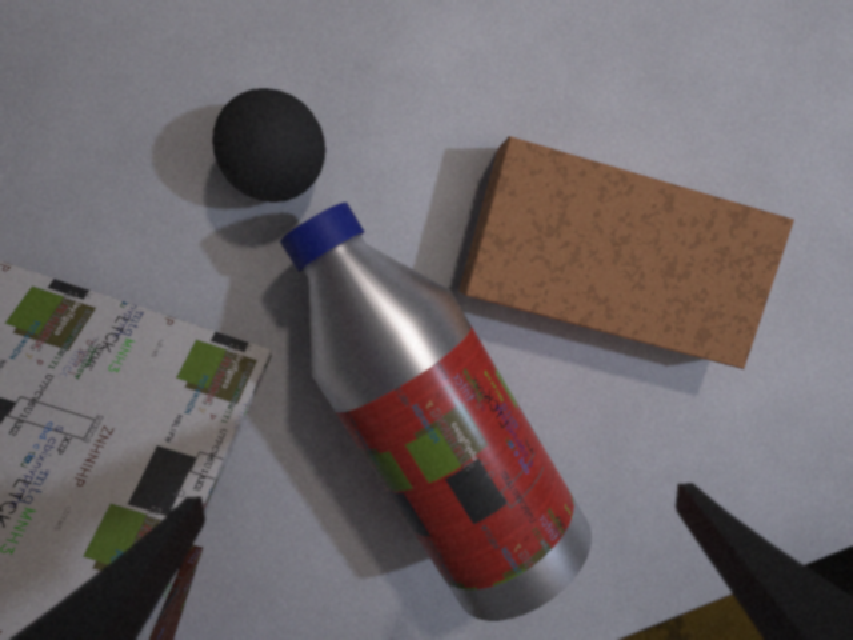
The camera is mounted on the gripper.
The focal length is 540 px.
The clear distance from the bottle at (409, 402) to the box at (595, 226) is 5 mm.
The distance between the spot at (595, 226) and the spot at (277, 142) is 127 mm.
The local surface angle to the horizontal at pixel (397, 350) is 8 deg.
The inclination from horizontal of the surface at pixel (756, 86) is 0 deg.
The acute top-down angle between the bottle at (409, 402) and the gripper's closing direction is 61 deg.
